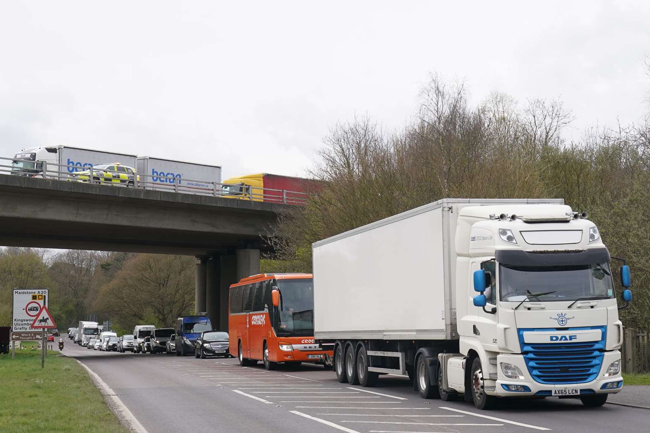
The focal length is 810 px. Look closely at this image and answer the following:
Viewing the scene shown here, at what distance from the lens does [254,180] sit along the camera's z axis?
167ft

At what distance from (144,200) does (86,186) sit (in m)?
3.21

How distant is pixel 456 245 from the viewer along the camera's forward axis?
14.2 metres

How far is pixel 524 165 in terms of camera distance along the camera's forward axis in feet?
104

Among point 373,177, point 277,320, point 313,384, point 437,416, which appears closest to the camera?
point 437,416

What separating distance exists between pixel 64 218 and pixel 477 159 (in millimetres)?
19764

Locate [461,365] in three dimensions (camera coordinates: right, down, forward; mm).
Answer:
(2361, 2572, 13902)

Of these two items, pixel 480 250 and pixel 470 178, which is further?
pixel 470 178

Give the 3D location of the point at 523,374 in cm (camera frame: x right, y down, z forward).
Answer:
(311, 247, 1262)

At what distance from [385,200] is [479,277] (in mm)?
17826

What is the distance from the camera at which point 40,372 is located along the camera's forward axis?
2532 centimetres

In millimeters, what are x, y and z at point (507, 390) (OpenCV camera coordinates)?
(2849, 2722, 12601)

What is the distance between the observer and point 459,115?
32.7m

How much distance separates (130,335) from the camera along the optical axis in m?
65.6

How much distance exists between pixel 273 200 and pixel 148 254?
33586 mm

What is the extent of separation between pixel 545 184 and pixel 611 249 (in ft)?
43.9

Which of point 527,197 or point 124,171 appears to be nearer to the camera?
point 527,197

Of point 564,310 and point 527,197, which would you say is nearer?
point 564,310

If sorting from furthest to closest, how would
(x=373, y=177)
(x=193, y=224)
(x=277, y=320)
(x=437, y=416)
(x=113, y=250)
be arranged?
(x=113, y=250) > (x=193, y=224) > (x=373, y=177) > (x=277, y=320) > (x=437, y=416)

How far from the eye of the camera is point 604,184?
3491cm

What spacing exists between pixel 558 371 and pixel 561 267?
167 cm

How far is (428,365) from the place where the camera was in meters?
15.3

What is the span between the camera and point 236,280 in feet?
171
